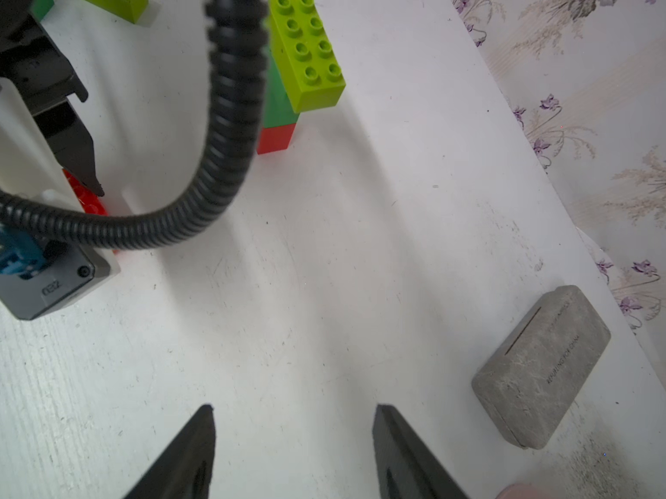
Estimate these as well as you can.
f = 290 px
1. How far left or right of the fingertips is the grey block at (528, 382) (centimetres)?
Right: 21.5 cm
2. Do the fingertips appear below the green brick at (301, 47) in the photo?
Yes
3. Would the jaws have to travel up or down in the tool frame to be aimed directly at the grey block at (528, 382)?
Down
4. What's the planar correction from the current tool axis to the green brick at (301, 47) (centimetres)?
Right: 0.4 cm; up: 11.6 cm
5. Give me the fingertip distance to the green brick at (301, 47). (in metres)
0.192 m
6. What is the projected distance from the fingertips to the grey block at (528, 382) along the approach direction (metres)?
0.129 m
